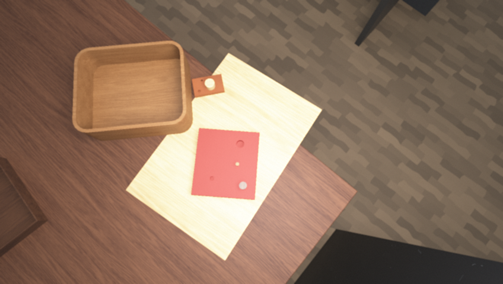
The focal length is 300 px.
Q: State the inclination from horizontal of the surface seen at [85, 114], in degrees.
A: 90
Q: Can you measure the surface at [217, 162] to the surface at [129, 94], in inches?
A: 12
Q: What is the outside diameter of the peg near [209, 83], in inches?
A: 1
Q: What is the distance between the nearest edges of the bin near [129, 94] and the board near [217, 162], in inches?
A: 1
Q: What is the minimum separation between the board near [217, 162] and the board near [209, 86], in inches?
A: 3
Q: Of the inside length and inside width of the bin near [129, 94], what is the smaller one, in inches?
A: 8
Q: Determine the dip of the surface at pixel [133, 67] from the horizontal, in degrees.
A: 0
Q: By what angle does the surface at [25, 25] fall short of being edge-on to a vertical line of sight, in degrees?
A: 90
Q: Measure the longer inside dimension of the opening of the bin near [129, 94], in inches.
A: 10
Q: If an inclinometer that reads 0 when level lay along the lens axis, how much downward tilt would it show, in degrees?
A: 77
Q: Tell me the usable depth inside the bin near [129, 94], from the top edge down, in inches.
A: 3
